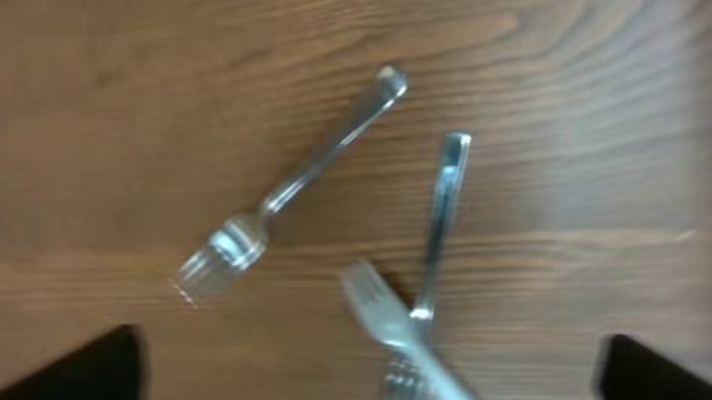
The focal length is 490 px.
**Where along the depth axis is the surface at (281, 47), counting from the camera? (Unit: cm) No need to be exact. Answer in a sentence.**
The distance from the camera to the surface at (281, 47) is 30 centimetres.

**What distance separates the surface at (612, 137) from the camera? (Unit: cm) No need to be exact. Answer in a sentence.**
The distance from the camera to the surface at (612, 137) is 26 centimetres.

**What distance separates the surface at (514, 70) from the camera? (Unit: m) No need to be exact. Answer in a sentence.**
From where the picture was taken, the surface at (514, 70) is about 0.27 metres away.

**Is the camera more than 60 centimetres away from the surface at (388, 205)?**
Nope

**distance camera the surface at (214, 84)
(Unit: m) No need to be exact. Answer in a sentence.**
Along the camera's viewing axis, the surface at (214, 84) is 0.31 metres out.

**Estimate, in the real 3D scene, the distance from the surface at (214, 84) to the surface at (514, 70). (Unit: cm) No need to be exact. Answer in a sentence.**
Going straight from the surface at (214, 84) to the surface at (514, 70) covers 18 centimetres.

